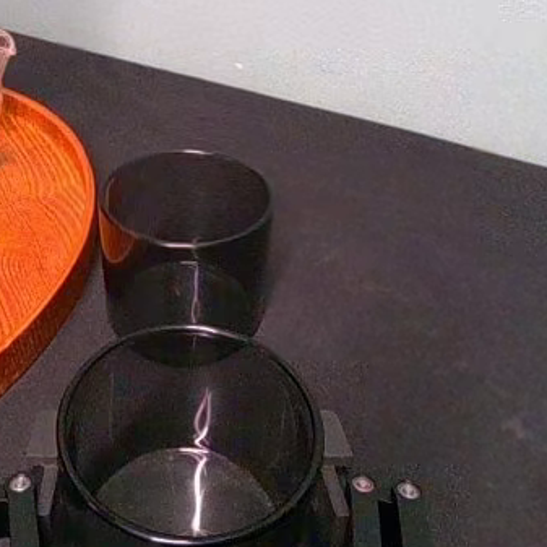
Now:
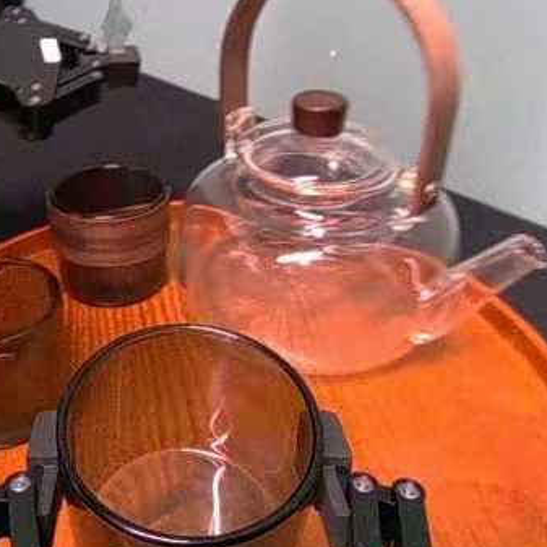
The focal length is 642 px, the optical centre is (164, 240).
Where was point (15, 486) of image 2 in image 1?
on the gripper
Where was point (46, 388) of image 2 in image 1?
out of view
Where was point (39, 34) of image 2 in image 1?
out of view
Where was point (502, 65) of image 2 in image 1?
out of view
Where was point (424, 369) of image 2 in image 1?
out of view
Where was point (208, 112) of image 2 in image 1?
out of view
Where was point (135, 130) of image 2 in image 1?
out of view
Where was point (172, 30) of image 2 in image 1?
out of view
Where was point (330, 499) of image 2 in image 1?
on the gripper
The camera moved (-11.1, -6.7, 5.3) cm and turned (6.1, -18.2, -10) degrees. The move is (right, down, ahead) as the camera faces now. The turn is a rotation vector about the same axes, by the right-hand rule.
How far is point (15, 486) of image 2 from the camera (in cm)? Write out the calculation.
Same point in image 1: it moves with the camera, so can't triangulate
Estimated depth ≈ 15.1 cm
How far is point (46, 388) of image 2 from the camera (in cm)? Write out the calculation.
Same point in image 1: out of view, so can't triangulate
Estimated depth ≈ 28.8 cm
